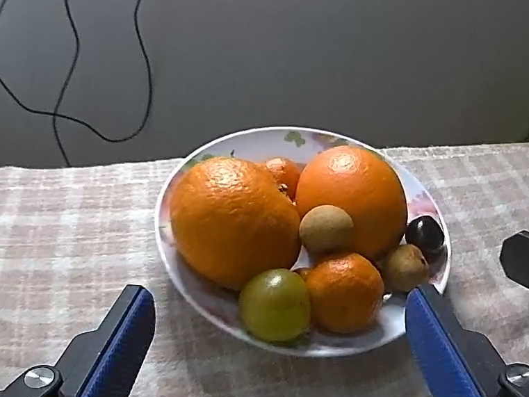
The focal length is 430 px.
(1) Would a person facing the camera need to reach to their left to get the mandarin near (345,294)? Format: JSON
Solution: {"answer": "yes"}
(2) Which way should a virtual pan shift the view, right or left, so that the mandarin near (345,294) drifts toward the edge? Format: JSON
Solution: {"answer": "left"}
